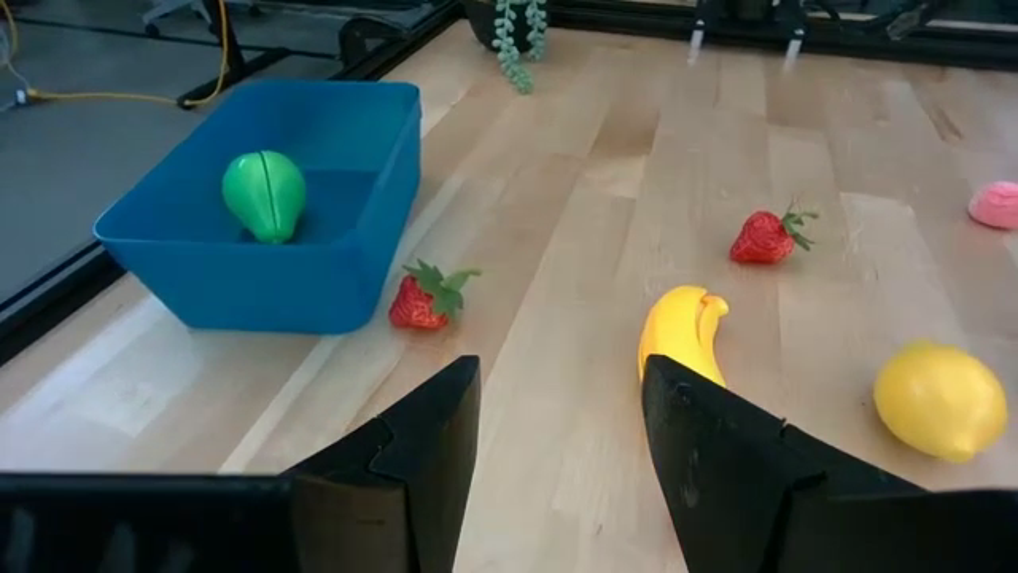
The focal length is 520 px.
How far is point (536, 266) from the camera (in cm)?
31.5
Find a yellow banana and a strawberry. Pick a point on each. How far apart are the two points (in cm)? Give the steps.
Yellow banana: at (687, 312), depth ≈ 24.4 cm
Strawberry: at (430, 300), depth ≈ 26.1 cm
Gap across the image ≈ 12.5 cm
Depth gap = 26.1 - 24.4 = 1.7 cm
Straight-line distance = sqrt(gap across the image^2 + depth gap^2) = sqrt(12.5^2 + 1.7^2) = 12.6 cm
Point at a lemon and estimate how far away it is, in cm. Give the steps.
Location: (939, 392)
Edges: (911, 446), (971, 356)
Size in the image = sqrt((971 - 911)^2 + (446 - 356)^2) = 108 px
Real size ≈ 4.5 cm
Distance from the camera = focal length * real size / size in the image = 520 * 4.5 / 108 = 21.7 cm
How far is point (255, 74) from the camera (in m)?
2.67
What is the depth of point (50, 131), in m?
2.22
